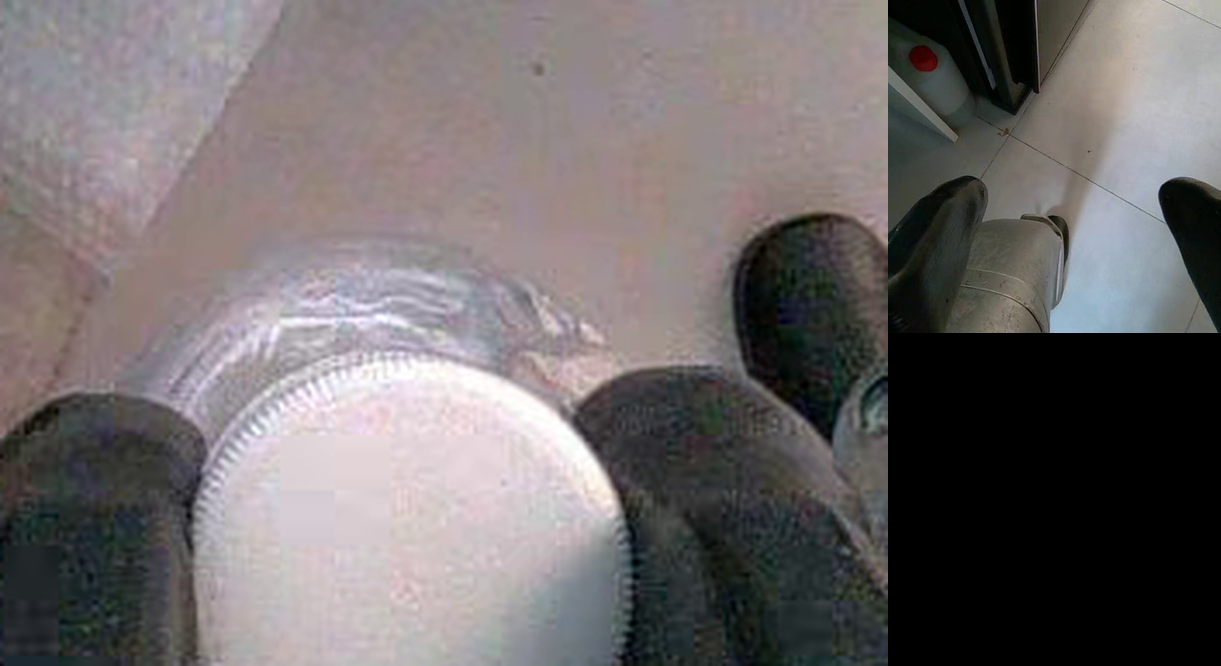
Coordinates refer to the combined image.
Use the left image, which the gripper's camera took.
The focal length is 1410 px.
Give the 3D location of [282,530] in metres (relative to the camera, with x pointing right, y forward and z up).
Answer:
(-0.010, 0.083, -0.012)

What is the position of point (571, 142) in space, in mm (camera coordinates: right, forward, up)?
(53, 615, 80)

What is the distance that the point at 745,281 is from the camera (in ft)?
2.005

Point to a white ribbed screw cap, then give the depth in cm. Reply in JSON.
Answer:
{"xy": [406, 577], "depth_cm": 8.5}

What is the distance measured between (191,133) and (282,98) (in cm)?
4.3

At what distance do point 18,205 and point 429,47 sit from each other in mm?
202

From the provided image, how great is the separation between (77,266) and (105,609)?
596 millimetres

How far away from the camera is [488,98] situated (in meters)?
0.614

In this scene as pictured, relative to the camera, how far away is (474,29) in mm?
610

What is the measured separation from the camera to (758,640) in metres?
0.072

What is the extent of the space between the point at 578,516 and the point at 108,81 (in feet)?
1.881

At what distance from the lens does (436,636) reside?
0.286 ft

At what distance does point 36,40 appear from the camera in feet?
2.051

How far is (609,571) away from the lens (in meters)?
0.088

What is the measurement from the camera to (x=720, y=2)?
601 mm
